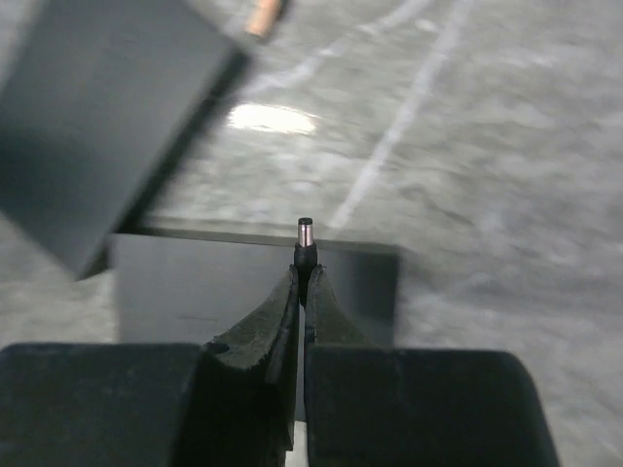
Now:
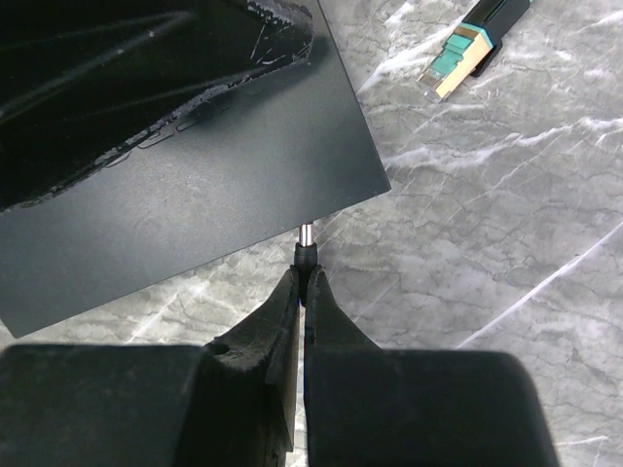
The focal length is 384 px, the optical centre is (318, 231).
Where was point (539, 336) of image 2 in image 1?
[397, 195]
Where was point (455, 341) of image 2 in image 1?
[334, 216]
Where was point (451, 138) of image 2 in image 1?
[279, 64]
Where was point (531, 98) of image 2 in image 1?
[322, 24]
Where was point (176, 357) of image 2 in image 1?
on the gripper
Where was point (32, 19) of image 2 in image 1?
out of view
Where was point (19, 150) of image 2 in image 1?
out of view
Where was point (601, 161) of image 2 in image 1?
[383, 50]
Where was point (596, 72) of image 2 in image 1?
out of view
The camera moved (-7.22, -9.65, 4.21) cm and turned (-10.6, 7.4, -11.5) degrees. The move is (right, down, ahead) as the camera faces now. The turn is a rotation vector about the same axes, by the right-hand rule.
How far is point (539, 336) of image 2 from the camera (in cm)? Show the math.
Same point in image 1: (397, 195)
Lens distortion: small
Without the rotation = (397, 195) rotated by (10.6, -7.4, 11.5) degrees = (361, 135)
Shift in y = 135 - 336 = -201 px
Pixels from centre = 135 - 231 = -96 px
Depth = (focal length · move down - pixels from centre · move ahead) / shift = (384 · (-9.65) - (-96) · 4.21) / (-201) = (-3705.6 - (-404.16)) / (-201) = -3301.44 / (-201) = 16.4 cm
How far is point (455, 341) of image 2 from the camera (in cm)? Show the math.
Same point in image 1: (334, 216)
Lens distortion: small
Without the rotation = (334, 216) rotated by (10.6, -7.4, 11.5) degrees = (294, 142)
Shift in y = 142 - 341 = -199 px
Pixels from centre = 142 - 231 = -89 px
Depth = (focal length · move down - pixels from centre · move ahead) / shift = (384 · (-9.65) - (-89) · 4.21) / (-199) = (-3705.6 - (-374.69)) / (-199) = -3330.91 / (-199) = 16.7 cm
